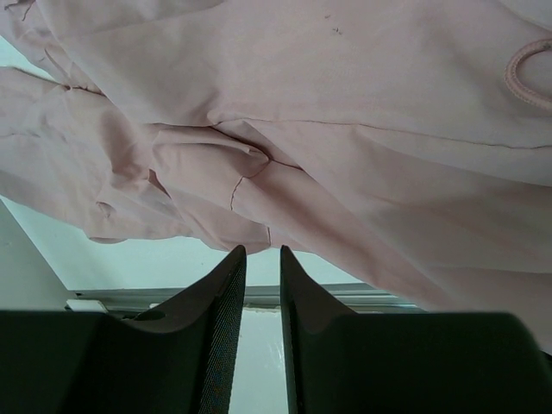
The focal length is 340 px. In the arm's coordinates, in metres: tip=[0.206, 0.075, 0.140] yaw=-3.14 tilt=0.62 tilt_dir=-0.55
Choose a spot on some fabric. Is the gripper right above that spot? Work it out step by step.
Fabric: at (357, 133)
Spot straight below the gripper: (354, 158)
Gap right in the picture ≈ -0.003 m
Gap up in the picture ≈ 0.015 m
Picture right, in the arm's axes = (cos(yaw), sin(yaw)) = (cos(-3.14), sin(-3.14)) = (-1.000, -0.002)
Picture up, in the arm's axes = (-sin(yaw), cos(yaw)) = (0.002, -1.000)
Move = gap right · picture right + gap up · picture up = -0.003 · (-1.000, -0.002) + 0.015 · (0.002, -1.000) = (0.003, -0.015) m
New position = tip + move = (0.206, 0.075) + (0.003, -0.015) = (0.209, 0.060) m
Length of the move = √(0.003² + (-0.015)²) = 0.015 m
Lined up (within 0.02 m)? 0.015 < 0.02, so yes
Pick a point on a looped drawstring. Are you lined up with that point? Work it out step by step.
Looped drawstring: at (526, 94)
Spot straight below the gripper: (354, 158)
Gap right in the picture ≈ 0.083 m
Gap up in the picture ≈ 0.053 m
Picture right, in the arm's axes = (cos(yaw), sin(yaw)) = (cos(-3.14), sin(-3.14)) = (-1.000, -0.002)
Picture up, in the arm's axes = (-sin(yaw), cos(yaw)) = (0.002, -1.000)
Move = gap right · picture right + gap up · picture up = 0.083 · (-1.000, -0.002) + 0.053 · (0.002, -1.000) = (-0.083, -0.053) m
New position = tip + move = (0.206, 0.075) + (-0.083, -0.053) = (0.123, 0.022) m
Length of the move = √((-0.083)² + (-0.053)²) = 0.098 m
Lined up (within 0.02 m)? 0.098 ≥ 0.02, so no
